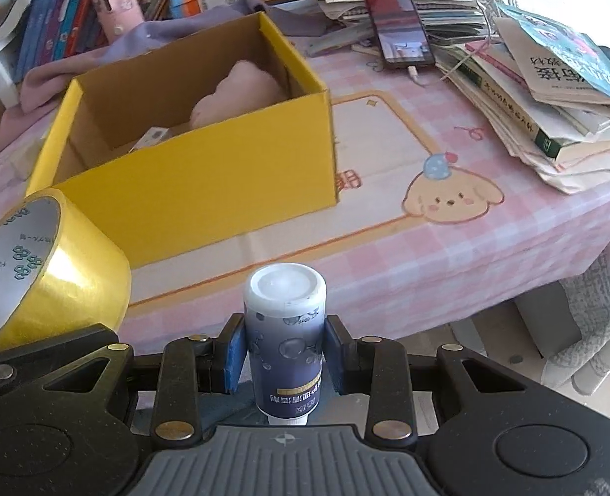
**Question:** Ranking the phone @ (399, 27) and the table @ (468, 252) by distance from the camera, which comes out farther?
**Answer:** the phone

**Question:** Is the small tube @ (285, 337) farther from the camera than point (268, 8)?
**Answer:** no

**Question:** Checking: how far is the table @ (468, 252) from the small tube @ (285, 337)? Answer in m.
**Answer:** 0.227 m

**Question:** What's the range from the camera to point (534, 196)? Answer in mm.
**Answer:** 314 mm

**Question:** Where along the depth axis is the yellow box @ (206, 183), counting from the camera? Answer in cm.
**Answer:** 26.4 cm

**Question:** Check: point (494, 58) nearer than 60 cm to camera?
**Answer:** yes

